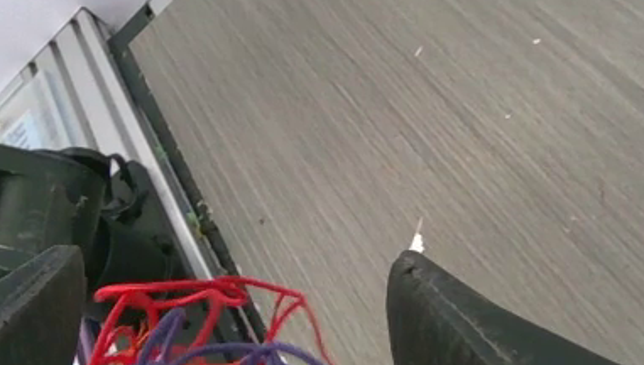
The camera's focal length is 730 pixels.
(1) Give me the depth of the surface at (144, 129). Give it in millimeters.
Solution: 557 mm
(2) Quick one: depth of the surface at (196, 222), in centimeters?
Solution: 49.2 cm
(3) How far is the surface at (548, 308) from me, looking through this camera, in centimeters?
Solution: 35.1 cm
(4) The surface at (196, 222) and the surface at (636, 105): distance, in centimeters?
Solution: 27.4 cm
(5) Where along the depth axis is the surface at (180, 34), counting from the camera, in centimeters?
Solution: 57.6 cm
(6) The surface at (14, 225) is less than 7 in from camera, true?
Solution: nope
